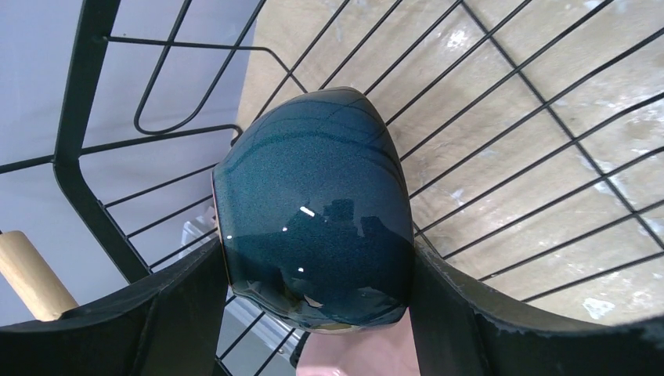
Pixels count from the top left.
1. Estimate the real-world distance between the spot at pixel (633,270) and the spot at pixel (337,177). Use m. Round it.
Around 0.23 meters
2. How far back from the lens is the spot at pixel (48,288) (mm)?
Around 195 millimeters
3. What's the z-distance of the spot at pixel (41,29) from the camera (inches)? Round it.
Around 7 inches
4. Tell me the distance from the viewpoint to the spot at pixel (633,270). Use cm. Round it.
Around 22 centimeters
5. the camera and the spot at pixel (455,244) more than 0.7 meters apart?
Nope
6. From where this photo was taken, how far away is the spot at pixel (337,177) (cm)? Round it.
Around 12 centimeters
